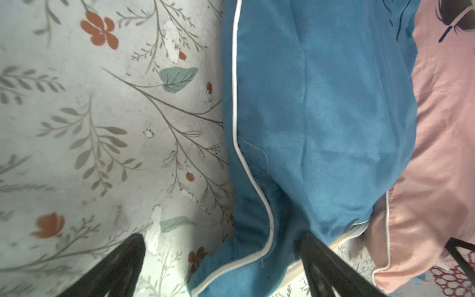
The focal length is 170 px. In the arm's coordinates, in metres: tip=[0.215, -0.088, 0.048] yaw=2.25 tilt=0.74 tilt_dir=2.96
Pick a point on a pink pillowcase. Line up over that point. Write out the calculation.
Pink pillowcase: at (418, 222)
Where the gripper would land: (199, 215)
Error right in the image ≈ 0.368 m
Error up in the image ≈ -0.072 m
Image right, in the arm's axes = (cos(yaw), sin(yaw)) = (cos(2.25), sin(2.25)) = (-0.628, 0.778)
Image up, in the arm's axes = (-sin(yaw), cos(yaw)) = (-0.778, -0.628)
Move = error right × image right + error up × image up = 0.368 × (-0.628, 0.778) + (-0.072) × (-0.778, -0.628) = (-0.175, 0.332) m
Goal = tip + move = (0.215, -0.088) + (-0.175, 0.332) = (0.040, 0.244) m
Distance to move = √((-0.175)² + 0.332²) = 0.375 m
Lined up before the move (within 0.02 m)? 0.375 ≥ 0.02, so no
